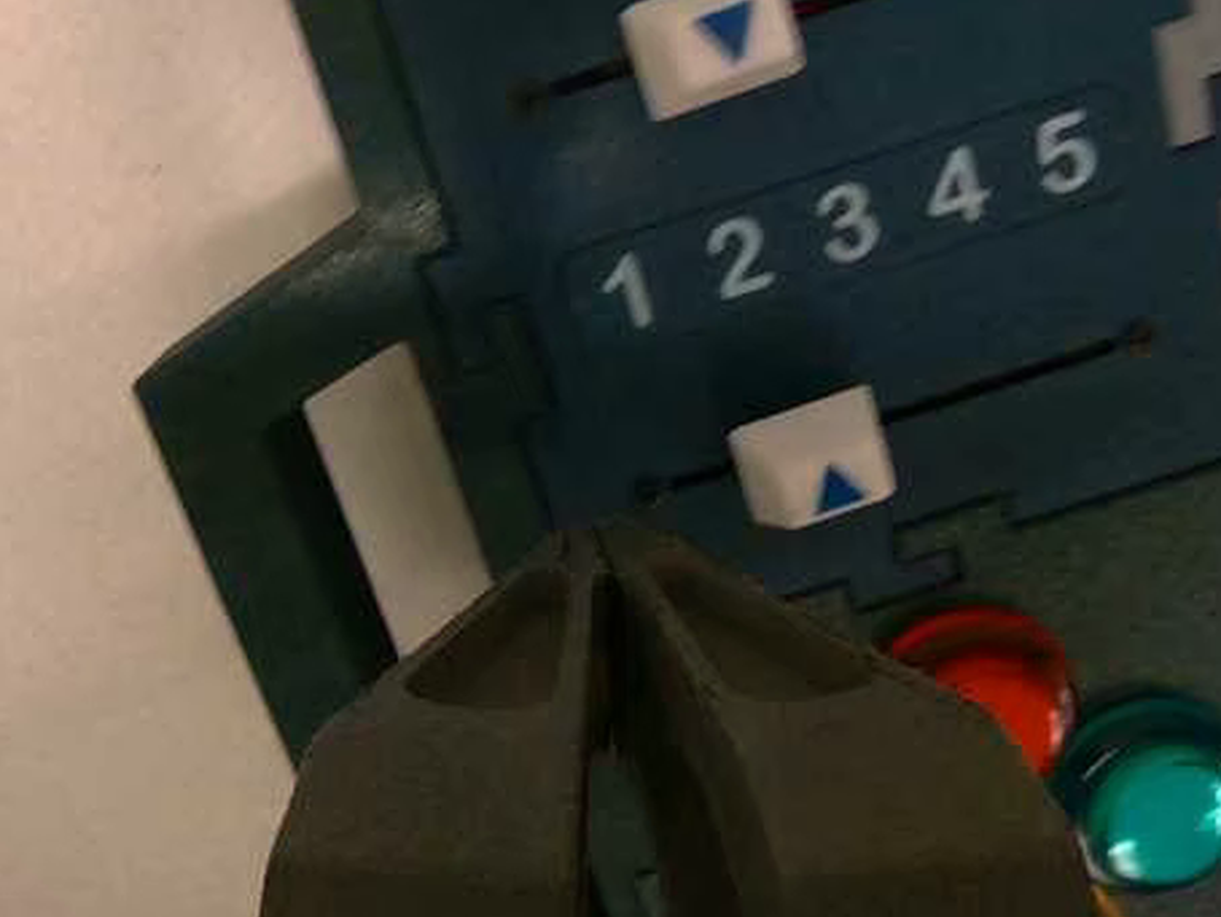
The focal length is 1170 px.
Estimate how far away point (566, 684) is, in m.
0.093
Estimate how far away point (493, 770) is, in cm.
7.9
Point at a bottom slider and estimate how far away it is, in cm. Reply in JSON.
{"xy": [810, 458], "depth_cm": 14.6}
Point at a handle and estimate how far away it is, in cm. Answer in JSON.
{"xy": [251, 439], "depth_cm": 15.5}
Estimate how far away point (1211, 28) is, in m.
0.148
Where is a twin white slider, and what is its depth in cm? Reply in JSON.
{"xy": [711, 36], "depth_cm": 13.0}
